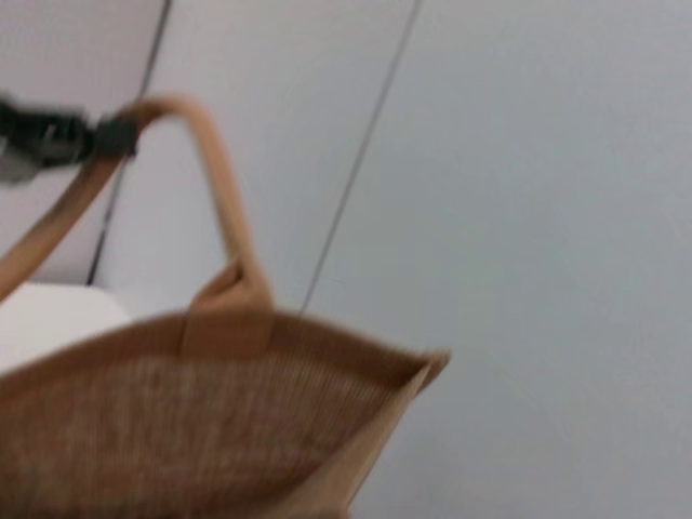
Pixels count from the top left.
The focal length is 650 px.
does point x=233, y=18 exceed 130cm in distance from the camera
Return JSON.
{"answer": false}
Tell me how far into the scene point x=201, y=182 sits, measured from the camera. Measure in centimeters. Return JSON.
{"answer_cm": 70.1}
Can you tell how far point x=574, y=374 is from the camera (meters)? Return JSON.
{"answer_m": 0.380}
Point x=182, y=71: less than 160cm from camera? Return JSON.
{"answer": true}
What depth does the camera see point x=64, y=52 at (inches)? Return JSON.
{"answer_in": 28.8}
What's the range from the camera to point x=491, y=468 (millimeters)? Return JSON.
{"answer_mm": 418}
